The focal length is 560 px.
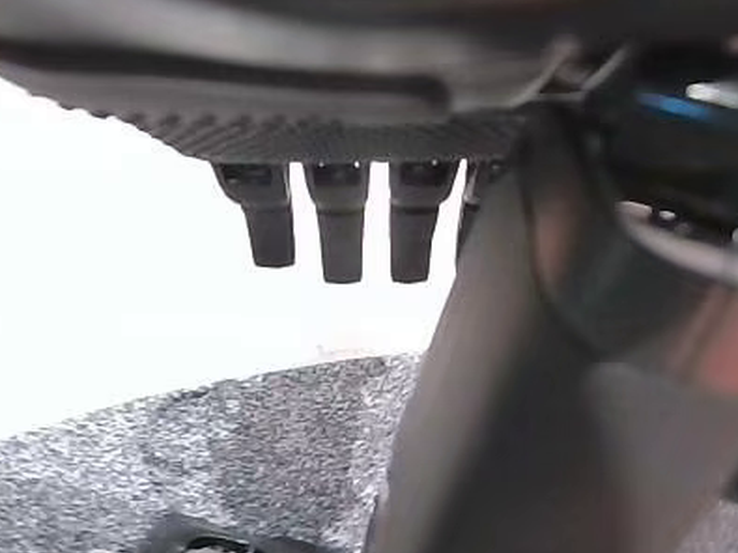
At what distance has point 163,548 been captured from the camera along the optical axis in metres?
0.44

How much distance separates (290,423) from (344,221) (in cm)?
34.9

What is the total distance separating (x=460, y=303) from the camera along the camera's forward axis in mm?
70

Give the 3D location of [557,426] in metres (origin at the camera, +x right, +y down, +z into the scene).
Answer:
(0.019, 0.015, 0.055)

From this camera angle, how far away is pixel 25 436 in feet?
1.49

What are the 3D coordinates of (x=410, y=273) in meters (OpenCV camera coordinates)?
(0.015, -0.001, 0.200)

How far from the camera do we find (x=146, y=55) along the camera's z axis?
0.06m

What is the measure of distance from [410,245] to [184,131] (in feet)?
0.39

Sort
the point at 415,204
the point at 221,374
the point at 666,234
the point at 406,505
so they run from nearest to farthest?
the point at 666,234, the point at 406,505, the point at 415,204, the point at 221,374

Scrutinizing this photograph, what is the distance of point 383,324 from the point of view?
20.59 inches

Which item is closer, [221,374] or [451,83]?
[451,83]

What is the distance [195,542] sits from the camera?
0.42 m

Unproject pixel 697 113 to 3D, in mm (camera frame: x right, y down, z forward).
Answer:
(31, -15, 53)

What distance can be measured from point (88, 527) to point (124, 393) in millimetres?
104

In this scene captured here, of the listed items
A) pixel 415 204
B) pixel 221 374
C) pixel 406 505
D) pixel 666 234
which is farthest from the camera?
pixel 221 374

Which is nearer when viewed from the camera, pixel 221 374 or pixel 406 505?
pixel 406 505

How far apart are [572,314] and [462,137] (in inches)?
1.33

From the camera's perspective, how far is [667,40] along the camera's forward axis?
0.170 feet

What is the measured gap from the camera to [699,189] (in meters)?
0.06

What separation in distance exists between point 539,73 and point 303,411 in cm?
45.5

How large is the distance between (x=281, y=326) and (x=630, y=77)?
46.9 centimetres

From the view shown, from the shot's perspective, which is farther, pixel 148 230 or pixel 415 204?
pixel 148 230

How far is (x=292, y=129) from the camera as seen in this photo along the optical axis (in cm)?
7.6
